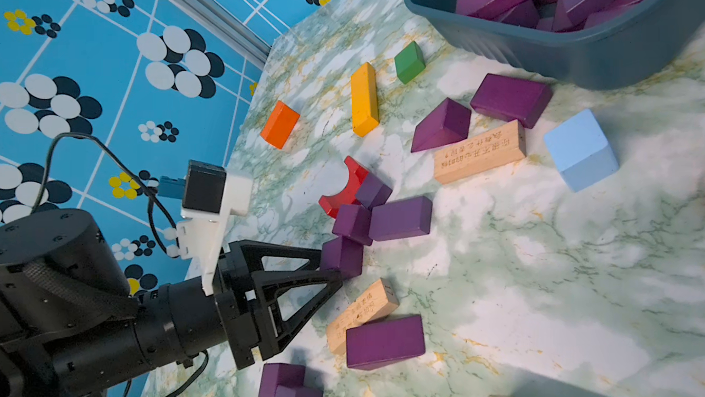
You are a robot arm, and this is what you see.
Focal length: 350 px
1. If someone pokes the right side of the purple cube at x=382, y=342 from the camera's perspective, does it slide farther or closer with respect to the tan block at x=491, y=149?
farther
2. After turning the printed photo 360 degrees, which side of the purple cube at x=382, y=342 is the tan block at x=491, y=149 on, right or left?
right
